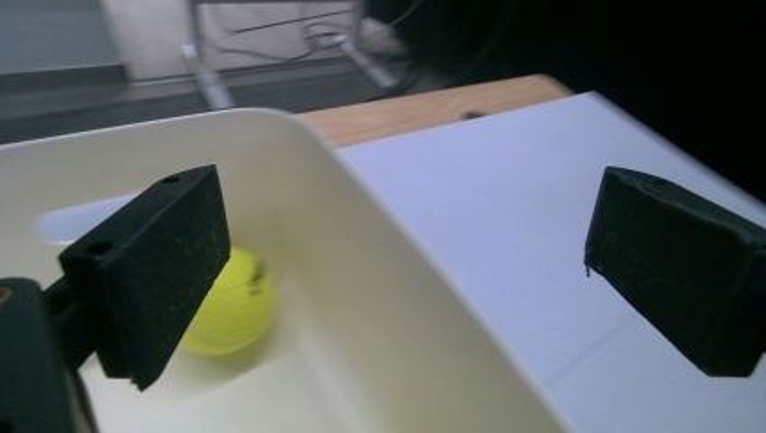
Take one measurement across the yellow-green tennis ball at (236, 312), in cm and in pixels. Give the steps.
Real span ≈ 6.1 cm
Edge pixels: (213, 353), (264, 264)
Apparent span = √((264 - 213)² + (353 - 264)²) = 103 px
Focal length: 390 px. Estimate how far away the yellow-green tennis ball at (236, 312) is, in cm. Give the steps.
Depth = focal length · real span / apparent span = 390 · 6.1 / 103 = 23.1 cm
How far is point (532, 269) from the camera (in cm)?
36.6
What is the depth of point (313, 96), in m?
1.765
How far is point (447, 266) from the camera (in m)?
0.346
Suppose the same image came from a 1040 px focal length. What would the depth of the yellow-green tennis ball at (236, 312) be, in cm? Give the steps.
Depth = focal length · real span / apparent span = 1040 · 6.1 / 103 = 61.6 cm
